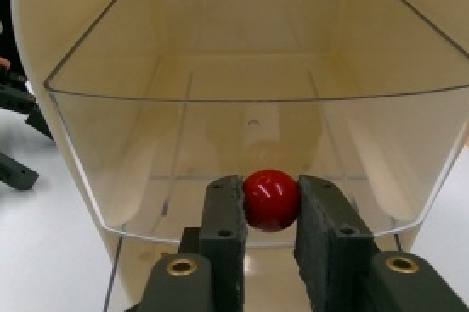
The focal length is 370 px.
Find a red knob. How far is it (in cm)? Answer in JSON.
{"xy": [271, 200], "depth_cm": 10.2}
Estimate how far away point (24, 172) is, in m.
0.30
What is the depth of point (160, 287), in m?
0.06
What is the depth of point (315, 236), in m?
0.09
